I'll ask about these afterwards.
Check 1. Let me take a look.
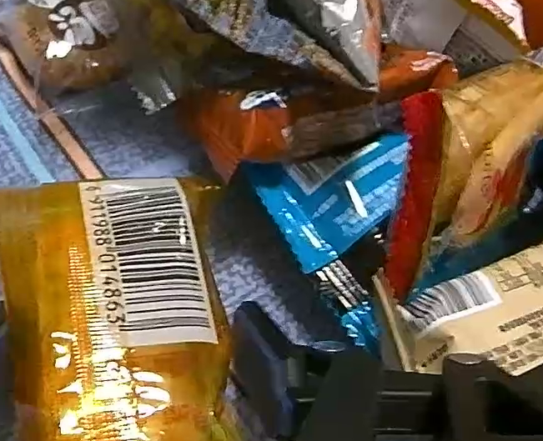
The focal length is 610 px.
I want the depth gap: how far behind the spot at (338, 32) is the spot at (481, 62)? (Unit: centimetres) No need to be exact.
Approx. 4 cm.
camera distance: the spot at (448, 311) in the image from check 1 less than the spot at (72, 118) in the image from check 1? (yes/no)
Yes.
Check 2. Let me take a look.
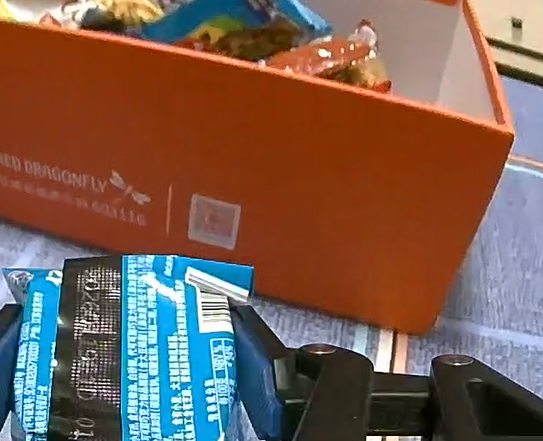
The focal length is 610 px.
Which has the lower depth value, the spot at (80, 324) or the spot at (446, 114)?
The spot at (80, 324).
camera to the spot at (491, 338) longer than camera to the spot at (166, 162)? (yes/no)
Yes.
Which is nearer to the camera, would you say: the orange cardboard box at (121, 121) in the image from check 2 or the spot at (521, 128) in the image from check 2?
The orange cardboard box at (121, 121) in the image from check 2.
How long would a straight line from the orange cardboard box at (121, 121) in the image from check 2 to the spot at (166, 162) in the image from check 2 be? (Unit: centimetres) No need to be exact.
Approx. 2 cm.
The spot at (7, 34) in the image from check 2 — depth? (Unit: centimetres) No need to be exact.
Approx. 21 cm.
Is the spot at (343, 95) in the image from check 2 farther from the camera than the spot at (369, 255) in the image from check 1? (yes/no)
Yes.
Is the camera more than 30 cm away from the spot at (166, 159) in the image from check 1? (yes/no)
No.
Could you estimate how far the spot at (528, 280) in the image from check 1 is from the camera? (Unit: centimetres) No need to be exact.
Approx. 15 cm.
